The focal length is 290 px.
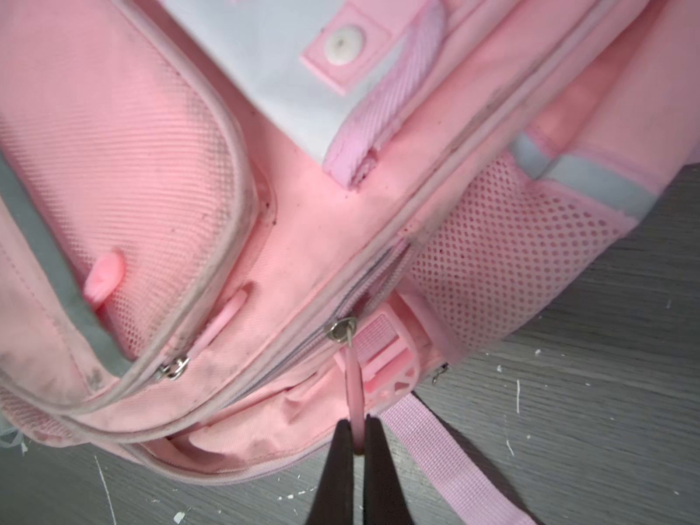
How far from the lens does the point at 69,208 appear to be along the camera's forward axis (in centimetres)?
13.5

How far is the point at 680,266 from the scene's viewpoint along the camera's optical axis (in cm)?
13.5

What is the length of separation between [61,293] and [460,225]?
17.1cm

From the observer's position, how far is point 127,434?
0.14 meters

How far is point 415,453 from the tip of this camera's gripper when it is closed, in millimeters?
100

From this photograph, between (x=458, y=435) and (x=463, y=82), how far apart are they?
164mm

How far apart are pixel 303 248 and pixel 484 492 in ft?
0.53

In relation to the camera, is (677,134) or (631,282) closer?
(677,134)

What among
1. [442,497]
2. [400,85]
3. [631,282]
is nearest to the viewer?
[400,85]

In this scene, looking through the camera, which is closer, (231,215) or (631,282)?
(231,215)

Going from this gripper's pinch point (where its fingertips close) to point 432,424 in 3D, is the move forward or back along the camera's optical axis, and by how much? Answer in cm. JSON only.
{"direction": "forward", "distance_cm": 7.4}

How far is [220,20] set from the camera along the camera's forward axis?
4.03 inches

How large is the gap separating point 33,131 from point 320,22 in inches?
5.81

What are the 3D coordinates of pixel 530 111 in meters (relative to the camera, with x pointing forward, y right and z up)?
(0.094, 0.060, 0.046)

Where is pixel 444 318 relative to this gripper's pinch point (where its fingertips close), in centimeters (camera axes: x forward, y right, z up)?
(3.1, 3.8, 2.8)

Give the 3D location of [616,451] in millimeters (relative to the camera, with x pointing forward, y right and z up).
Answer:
(140, 132, -87)

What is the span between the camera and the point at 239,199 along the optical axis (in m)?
0.10

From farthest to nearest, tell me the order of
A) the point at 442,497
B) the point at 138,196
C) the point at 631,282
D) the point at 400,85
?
the point at 442,497 → the point at 631,282 → the point at 138,196 → the point at 400,85

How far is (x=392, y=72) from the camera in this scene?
0.09 meters

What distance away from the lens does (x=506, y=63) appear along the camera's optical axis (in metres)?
0.09

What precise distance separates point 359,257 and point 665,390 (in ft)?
0.54

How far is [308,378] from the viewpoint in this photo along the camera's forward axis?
0.14m

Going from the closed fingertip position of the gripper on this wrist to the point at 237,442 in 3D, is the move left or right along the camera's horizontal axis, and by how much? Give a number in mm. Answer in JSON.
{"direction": "left", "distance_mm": 59}

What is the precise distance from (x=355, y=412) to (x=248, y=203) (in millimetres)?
71

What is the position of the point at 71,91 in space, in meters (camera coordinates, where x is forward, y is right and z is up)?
(0.132, -0.120, 0.070)

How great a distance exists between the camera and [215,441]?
153 millimetres

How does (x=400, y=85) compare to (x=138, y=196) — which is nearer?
(x=400, y=85)
